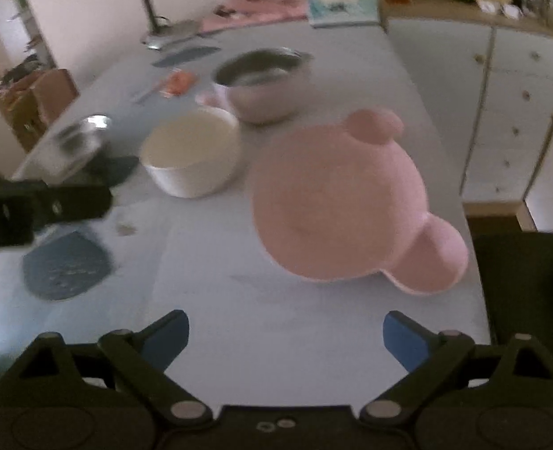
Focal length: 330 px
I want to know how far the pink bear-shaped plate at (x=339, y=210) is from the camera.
307 millimetres
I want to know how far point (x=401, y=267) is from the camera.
240 millimetres
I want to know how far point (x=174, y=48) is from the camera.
789 millimetres
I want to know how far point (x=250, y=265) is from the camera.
296 millimetres
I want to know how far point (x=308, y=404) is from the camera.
210 millimetres
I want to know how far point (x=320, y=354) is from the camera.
232 millimetres
